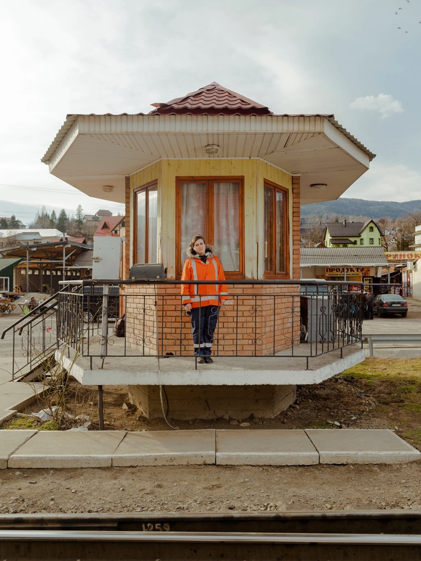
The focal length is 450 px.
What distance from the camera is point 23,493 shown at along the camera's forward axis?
4.47m

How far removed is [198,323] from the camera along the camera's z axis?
19.7 feet

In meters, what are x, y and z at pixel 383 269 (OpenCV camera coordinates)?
(20.86, -1.28, 54.31)

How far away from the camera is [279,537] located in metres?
3.57

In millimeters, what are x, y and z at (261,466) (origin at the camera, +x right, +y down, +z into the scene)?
(578, 2098, 5078)

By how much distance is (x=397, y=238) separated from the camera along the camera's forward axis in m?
70.6

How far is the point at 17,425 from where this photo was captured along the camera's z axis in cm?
646

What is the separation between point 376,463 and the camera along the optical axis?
201 inches

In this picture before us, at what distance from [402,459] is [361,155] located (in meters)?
4.59

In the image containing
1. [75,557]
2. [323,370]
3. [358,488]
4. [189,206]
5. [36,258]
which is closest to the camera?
[75,557]

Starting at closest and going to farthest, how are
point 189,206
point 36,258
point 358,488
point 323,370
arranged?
point 358,488 < point 323,370 < point 189,206 < point 36,258

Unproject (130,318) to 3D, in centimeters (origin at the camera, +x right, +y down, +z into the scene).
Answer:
(-136, 65, 769)

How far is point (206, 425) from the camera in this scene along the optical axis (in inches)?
258

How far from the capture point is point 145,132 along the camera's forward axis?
19.3 ft

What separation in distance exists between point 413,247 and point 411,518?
173 ft

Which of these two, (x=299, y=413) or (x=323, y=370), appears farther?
(x=299, y=413)

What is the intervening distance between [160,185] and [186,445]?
3890mm

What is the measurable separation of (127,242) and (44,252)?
28430 millimetres

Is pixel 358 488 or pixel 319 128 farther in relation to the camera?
pixel 319 128

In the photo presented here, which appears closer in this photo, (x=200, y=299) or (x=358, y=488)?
(x=358, y=488)

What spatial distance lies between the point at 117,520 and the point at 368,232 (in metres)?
71.8

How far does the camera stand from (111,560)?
3615 mm

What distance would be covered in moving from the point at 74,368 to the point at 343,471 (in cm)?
353
